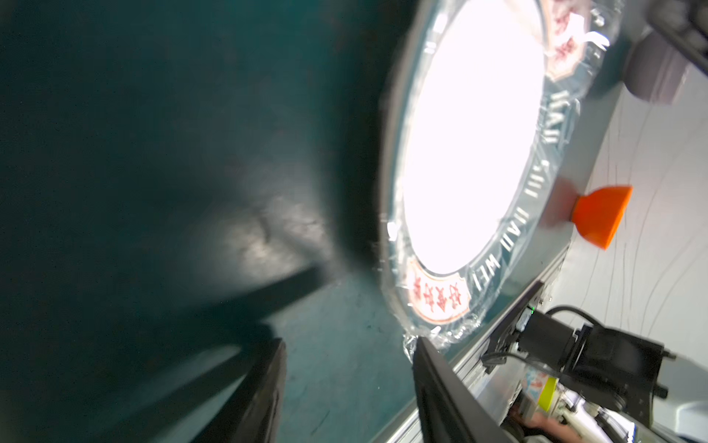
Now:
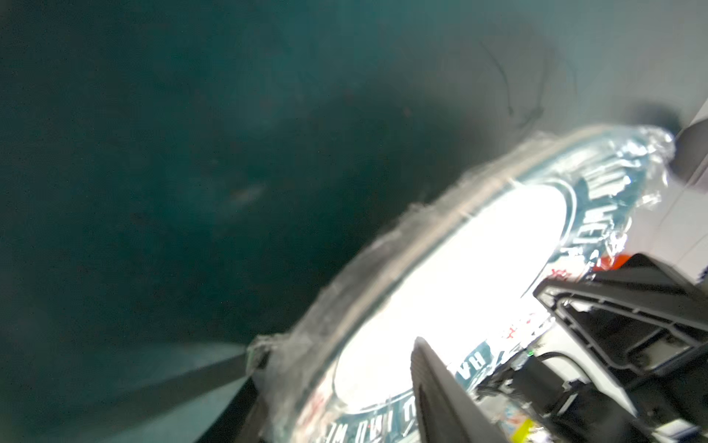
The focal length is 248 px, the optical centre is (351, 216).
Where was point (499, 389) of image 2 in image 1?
[510, 353]
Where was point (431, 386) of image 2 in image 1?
on the gripper
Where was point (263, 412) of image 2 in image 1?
on the gripper
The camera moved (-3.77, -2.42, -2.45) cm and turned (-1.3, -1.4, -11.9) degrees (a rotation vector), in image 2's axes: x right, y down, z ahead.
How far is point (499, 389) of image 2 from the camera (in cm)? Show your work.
Same point in image 1: (510, 353)
Lens distortion: small, but non-square pixels can throw off triangulation
Estimated depth: about 38.6 cm
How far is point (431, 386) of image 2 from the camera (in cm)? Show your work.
Same point in image 1: it moves with the camera, so can't triangulate
Estimated depth: about 7.6 cm
